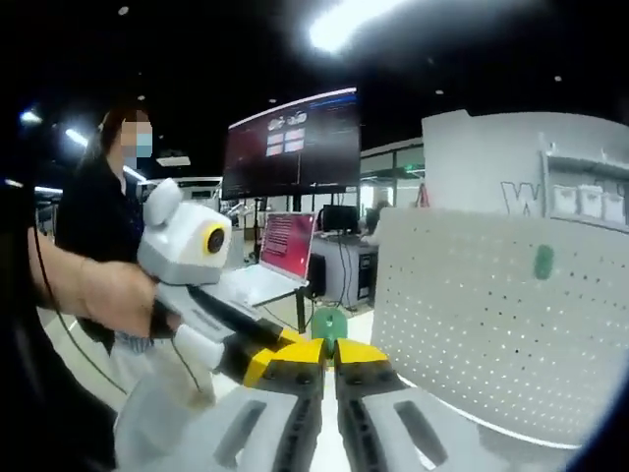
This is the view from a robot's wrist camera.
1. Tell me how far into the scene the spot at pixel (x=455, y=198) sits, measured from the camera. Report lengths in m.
~2.306 m
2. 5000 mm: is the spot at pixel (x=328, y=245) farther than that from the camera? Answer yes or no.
no
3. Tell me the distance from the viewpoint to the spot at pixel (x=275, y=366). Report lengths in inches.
~2.8 in
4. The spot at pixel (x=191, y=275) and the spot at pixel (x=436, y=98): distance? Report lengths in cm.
~302.3 cm
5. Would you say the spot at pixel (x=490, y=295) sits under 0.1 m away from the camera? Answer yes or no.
no
